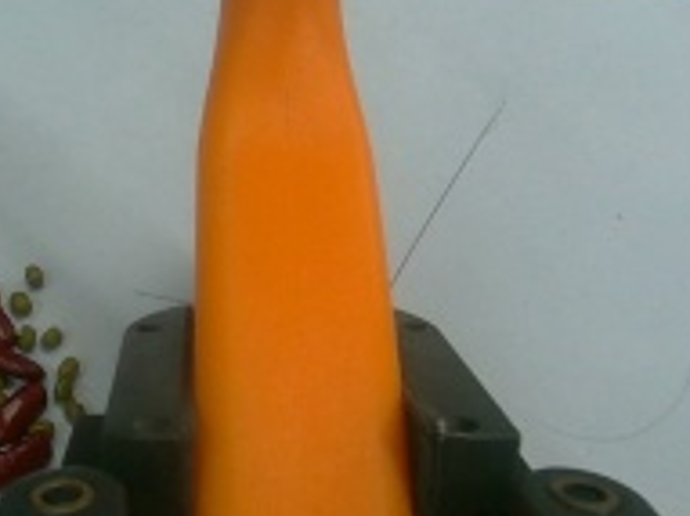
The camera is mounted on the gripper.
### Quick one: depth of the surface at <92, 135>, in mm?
Estimated at 191 mm.

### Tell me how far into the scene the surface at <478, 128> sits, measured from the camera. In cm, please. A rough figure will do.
Somewhere near 22 cm.

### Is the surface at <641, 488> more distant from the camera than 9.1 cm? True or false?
True.

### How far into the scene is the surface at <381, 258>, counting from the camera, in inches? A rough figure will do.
About 4 in from the camera.

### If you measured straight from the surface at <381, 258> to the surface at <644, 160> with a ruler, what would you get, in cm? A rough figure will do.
roughly 16 cm

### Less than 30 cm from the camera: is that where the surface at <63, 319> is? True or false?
True.

